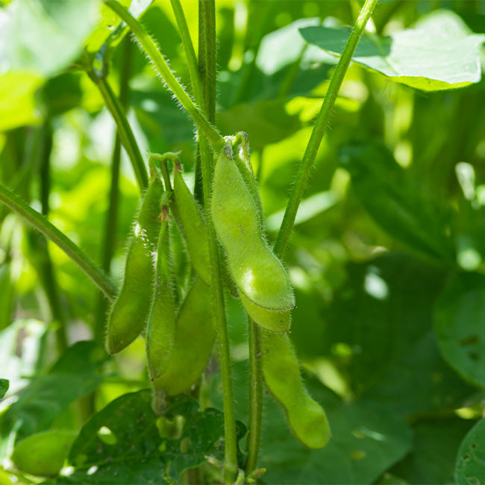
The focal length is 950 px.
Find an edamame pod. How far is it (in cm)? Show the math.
Pixel: (137, 272)
Edge pixels: (118, 351), (151, 160)
Span in the image = √((151 - 118)² + (351 - 160)²) = 194 px
Real span ≈ 5.4 cm
Distance = focal length × real span / span in the image = 950 × 5.4 / 194 = 26.4 cm
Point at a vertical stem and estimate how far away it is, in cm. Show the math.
Pixel: (213, 246)
Edge pixels: (202, 0), (232, 481)
Span in the image = √((232 - 202)² + (481 - 0)²) = 482 px
Real span ≈ 12.9 cm
Distance = focal length × real span / span in the image = 950 × 12.9 / 482 = 25.4 cm
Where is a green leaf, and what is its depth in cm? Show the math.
Pixel: (145, 442)
Edge pixels: (69, 457), (242, 425)
Span in the image = √((242 - 69)² + (457 - 425)²) = 176 px
Real span ≈ 5.2 cm
Distance = focal length × real span / span in the image = 950 × 5.2 / 176 = 28.1 cm
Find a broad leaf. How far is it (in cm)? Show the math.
Pixel: (343, 449)
Edge pixels: (212, 397), (403, 455)
Span in the image = √((403 - 212)² + (455 - 397)²) = 200 px
Real span ≈ 6.8 cm
Distance = focal length × real span / span in the image = 950 × 6.8 / 200 = 32.3 cm
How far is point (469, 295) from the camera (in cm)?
35.7
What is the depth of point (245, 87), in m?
0.38
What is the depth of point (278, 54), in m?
0.39
